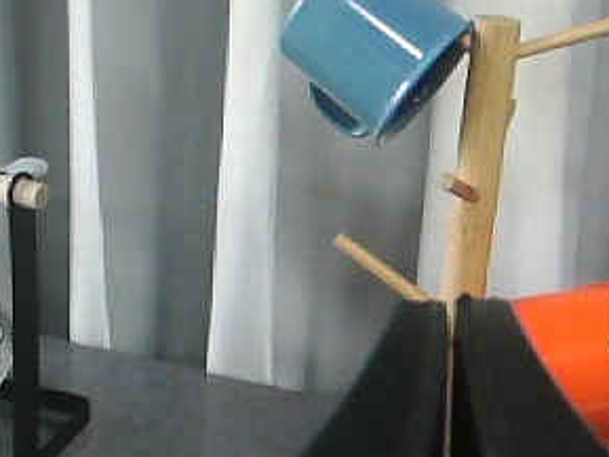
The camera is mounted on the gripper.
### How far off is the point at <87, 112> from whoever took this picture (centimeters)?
68.6 cm

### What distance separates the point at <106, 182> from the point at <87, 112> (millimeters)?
48 mm

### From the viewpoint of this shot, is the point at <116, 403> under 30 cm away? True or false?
false

